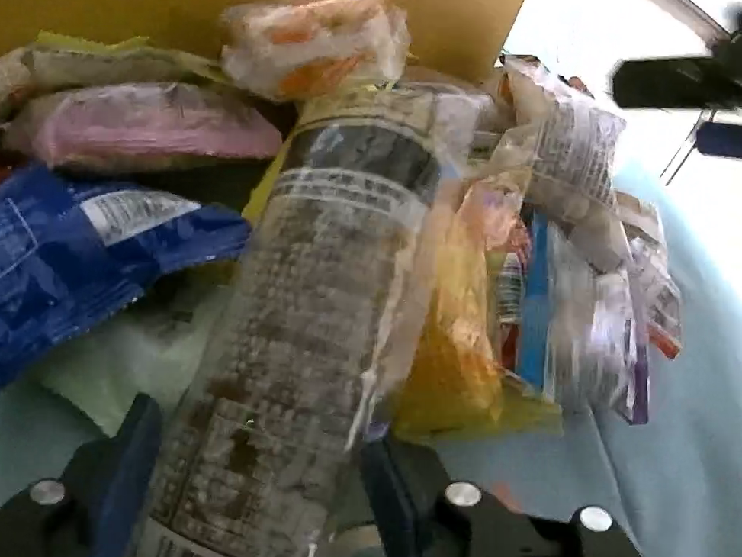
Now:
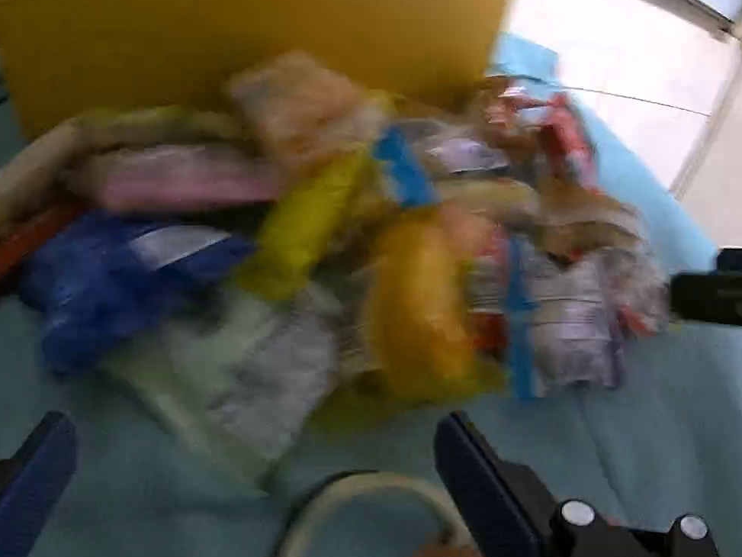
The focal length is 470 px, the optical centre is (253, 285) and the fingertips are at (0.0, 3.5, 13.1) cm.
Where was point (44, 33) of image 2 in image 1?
out of view
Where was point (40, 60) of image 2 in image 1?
out of view
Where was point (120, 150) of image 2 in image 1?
[70, 90]
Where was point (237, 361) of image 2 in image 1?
[210, 372]
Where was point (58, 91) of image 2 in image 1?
[2, 22]
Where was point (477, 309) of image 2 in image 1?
[502, 318]
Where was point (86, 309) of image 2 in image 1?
[9, 300]
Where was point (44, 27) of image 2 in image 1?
out of view
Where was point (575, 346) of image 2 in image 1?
[599, 359]
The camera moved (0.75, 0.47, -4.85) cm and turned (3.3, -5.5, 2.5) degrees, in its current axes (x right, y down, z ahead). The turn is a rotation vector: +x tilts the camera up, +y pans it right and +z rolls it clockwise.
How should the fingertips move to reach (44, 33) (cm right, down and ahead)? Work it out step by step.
Same point in image 1: out of view, so can't triangulate
Depth ~ 21.1 cm
Right of the camera ~ -11.4 cm
Down from the camera ~ -13.7 cm
Offset = (right, down, depth) - fingertips = (-11.4, -13.7, 21.1) - (0.0, 3.5, 13.1) = (-11.4, -17.2, 8.0) cm
Between the fingers? no
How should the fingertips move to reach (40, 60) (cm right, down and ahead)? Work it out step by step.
Same point in image 1: out of view, so can't triangulate
Depth ~ 22.4 cm
Right of the camera ~ -12.0 cm
Down from the camera ~ -12.7 cm
Offset = (right, down, depth) - fingertips = (-12.0, -12.7, 22.4) - (0.0, 3.5, 13.1) = (-12.0, -16.2, 9.3) cm
Between the fingers? no
